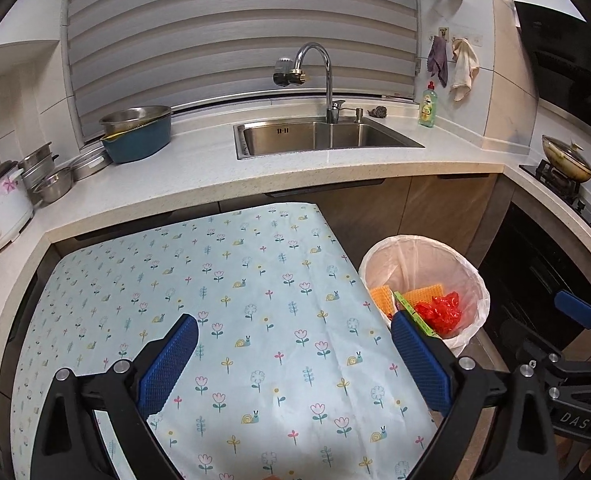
Of the two, the surface at (373,422) and the surface at (253,33), the farther is the surface at (253,33).
From the viewpoint of this photo, the surface at (325,316) is 30.6 cm away.
Measured from the camera, the farther of the surface at (146,57) and the surface at (278,322) is the surface at (146,57).
From where the picture was taken, the surface at (413,196) is about 64.7 cm away.
